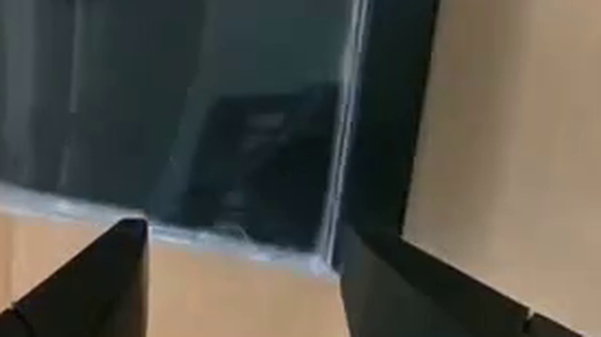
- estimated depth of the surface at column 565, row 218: 151 mm
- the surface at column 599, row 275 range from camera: 152 mm
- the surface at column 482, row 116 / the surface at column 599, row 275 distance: 39 mm
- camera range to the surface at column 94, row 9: 154 mm
